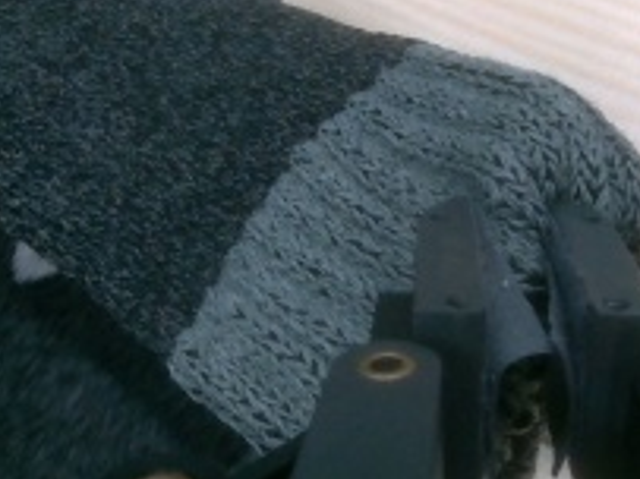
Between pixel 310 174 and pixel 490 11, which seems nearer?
pixel 310 174

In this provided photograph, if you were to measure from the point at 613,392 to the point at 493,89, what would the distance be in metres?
0.057

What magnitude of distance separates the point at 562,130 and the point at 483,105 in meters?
0.014

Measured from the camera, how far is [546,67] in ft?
0.695

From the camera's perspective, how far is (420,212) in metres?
0.100

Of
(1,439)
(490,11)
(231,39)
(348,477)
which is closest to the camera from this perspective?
(348,477)

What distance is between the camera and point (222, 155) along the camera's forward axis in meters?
0.130

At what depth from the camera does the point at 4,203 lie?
0.482 ft

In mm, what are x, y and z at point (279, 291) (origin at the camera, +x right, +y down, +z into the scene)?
(-5, 8, 104)

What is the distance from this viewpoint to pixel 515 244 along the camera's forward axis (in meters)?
0.094

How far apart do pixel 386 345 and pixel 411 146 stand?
0.046 meters

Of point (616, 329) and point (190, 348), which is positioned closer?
point (616, 329)

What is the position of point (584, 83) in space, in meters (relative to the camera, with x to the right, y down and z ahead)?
(0.084, -0.050, 0.206)

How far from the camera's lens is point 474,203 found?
96mm

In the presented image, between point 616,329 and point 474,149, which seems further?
point 474,149

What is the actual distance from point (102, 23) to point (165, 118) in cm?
4.5

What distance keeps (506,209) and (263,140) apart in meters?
0.051

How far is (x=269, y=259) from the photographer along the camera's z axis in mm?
109

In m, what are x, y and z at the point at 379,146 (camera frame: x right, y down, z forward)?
(0.010, -0.015, 0.113)

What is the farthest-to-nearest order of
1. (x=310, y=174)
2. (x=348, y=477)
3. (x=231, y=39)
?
1. (x=231, y=39)
2. (x=310, y=174)
3. (x=348, y=477)

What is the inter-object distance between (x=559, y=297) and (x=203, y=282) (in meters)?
0.056

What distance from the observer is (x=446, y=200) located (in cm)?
9.9

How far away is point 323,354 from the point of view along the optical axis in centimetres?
9.9
